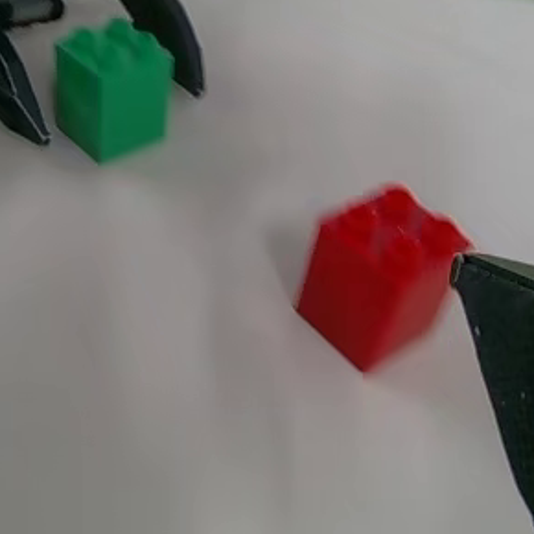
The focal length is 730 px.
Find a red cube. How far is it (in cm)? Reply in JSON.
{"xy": [380, 262], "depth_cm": 19.1}
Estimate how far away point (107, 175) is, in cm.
27.5
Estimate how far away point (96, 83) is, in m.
0.252
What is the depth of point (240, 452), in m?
0.190
